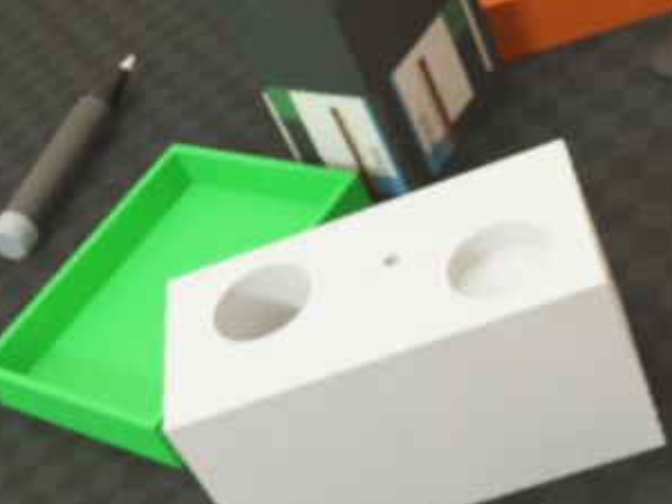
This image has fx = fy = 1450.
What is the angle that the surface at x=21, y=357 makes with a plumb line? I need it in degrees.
Approx. 1 deg.
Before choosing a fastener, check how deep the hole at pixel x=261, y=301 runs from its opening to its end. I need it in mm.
Approx. 19 mm.
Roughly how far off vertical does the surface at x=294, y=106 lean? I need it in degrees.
Approx. 0 deg.
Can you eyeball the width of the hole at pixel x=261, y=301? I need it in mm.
Approx. 27 mm.
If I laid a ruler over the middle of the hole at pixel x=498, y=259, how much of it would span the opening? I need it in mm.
Approx. 26 mm.
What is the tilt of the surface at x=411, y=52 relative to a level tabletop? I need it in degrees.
Approx. 90 deg.
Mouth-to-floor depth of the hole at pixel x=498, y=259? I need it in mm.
Approx. 8 mm.
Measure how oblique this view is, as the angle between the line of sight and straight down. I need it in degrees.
Approx. 53 deg.
